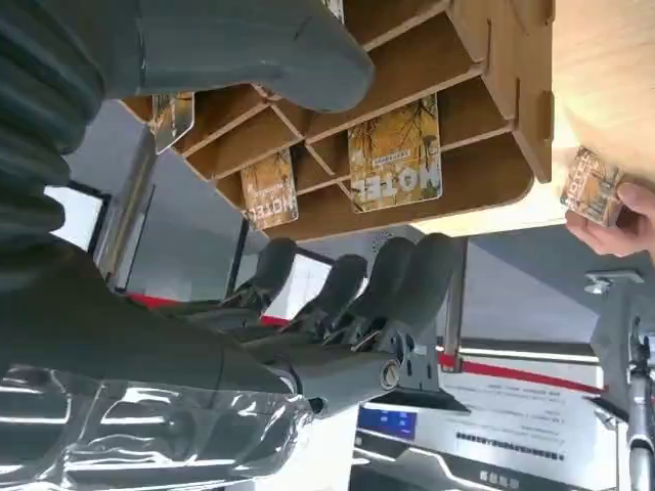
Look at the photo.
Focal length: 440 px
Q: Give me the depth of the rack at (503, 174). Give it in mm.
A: 190 mm
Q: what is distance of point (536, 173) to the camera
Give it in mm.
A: 178 mm
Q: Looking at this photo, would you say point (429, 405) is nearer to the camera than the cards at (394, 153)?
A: Nope
